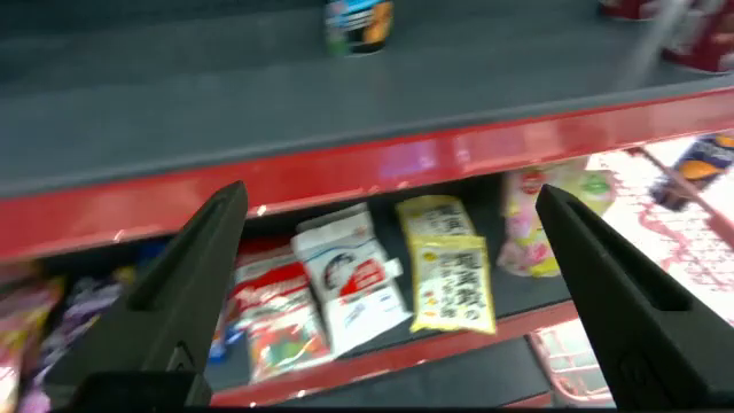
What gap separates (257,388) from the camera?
557 millimetres

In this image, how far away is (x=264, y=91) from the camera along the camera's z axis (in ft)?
1.104

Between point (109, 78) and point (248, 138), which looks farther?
point (109, 78)

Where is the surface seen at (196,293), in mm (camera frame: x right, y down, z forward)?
(-40, 18, 88)

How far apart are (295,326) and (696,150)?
0.703 meters

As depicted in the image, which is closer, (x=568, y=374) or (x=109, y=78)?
(x=109, y=78)

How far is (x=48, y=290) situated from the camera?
0.632 meters

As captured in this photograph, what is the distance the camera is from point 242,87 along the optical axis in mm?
341

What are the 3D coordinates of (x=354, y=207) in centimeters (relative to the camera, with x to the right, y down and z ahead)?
(-2.3, -1.4, 74.0)

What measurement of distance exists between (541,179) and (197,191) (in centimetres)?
50.9

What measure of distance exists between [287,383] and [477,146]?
0.461 meters

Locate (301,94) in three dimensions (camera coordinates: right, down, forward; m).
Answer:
(-0.058, -0.105, 0.329)

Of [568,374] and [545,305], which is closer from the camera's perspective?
[545,305]

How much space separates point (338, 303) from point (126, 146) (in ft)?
1.315

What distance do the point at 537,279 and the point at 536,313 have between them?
6.4cm

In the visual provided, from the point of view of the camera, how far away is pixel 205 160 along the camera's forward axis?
0.267m

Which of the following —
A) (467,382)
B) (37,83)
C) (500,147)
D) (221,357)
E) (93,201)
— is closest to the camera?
(93,201)

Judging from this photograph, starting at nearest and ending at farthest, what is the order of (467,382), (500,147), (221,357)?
(500,147), (221,357), (467,382)

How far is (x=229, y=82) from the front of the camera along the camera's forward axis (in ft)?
1.152

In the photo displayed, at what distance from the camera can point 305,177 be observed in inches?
10.90

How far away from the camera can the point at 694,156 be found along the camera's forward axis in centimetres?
60.5

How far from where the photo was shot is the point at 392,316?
1.998 ft

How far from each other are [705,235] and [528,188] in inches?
9.80
